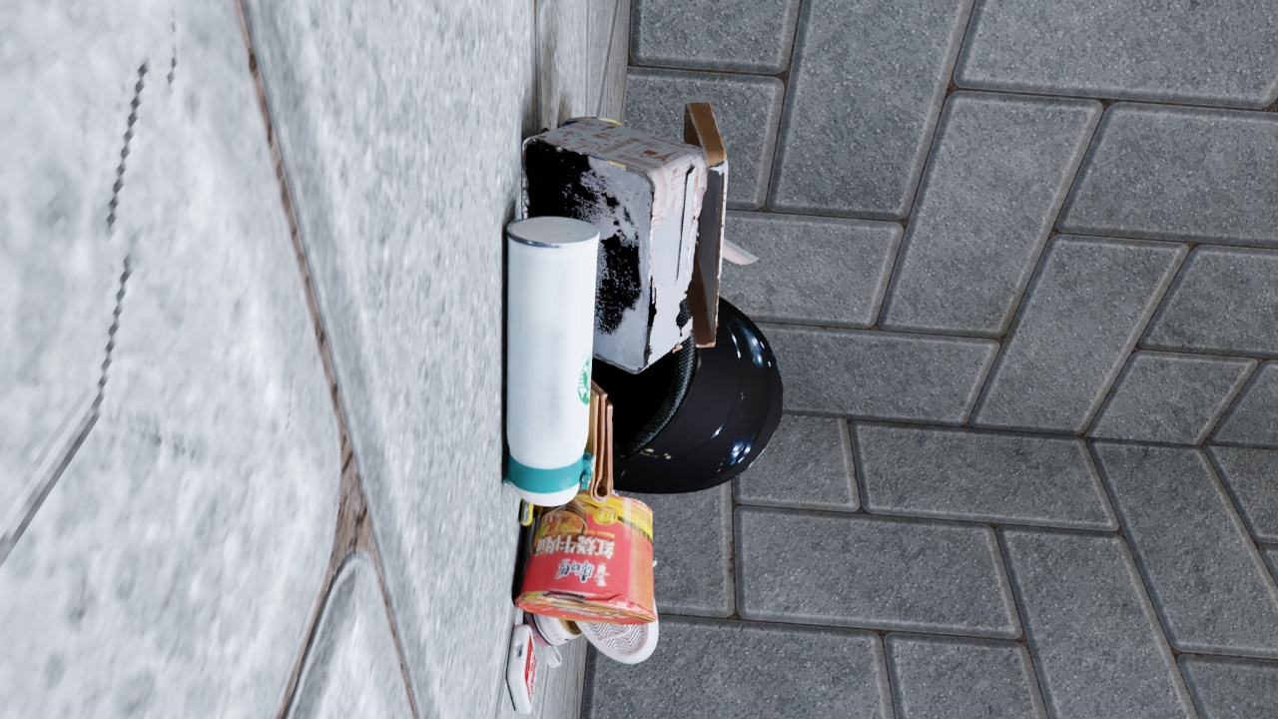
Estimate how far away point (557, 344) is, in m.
0.67
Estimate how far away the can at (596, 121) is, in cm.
100.8
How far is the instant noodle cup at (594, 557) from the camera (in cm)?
89.6
